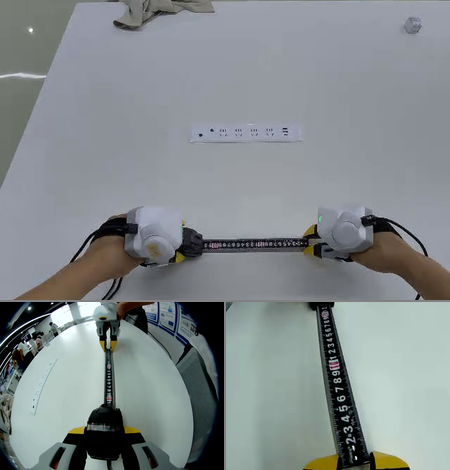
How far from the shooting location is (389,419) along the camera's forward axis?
138mm

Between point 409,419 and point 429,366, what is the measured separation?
0.07 metres

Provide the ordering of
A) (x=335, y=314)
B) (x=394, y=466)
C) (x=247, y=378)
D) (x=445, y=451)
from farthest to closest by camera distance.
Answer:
(x=335, y=314)
(x=247, y=378)
(x=445, y=451)
(x=394, y=466)

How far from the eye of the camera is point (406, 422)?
0.13 m

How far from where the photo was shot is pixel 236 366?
20.1cm

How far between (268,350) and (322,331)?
0.09 metres

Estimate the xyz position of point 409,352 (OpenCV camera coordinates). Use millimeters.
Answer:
(89, -41, 171)

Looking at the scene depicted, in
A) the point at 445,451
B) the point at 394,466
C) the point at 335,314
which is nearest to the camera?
the point at 394,466

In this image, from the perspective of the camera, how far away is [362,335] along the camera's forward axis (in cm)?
19.2

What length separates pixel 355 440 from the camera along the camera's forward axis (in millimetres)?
120

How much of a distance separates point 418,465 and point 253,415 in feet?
0.61

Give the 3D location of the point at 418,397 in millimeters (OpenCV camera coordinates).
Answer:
(85, 13, 143)

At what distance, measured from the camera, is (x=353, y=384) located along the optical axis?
6.32 inches

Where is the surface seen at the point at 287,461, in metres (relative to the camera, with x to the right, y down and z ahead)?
(-0.052, 0.075, 0.131)

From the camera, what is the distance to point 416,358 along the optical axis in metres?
0.17

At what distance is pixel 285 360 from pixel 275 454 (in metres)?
0.12

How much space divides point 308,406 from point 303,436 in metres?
0.03

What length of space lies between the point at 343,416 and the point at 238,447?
135 mm

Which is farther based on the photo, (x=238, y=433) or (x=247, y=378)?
(x=247, y=378)

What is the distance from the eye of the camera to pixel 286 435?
14.4 cm

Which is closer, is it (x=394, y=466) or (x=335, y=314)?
(x=394, y=466)

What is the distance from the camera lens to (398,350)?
17.4cm

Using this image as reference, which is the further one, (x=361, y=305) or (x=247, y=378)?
(x=361, y=305)
